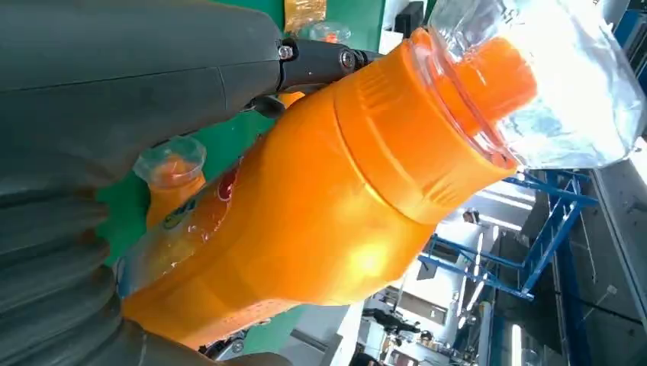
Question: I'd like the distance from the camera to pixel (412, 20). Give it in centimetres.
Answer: 97.4

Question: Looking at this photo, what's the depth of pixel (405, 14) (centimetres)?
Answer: 95.7

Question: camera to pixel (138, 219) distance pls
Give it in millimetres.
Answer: 324

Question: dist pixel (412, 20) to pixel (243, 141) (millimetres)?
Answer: 771

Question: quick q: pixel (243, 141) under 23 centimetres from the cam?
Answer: no

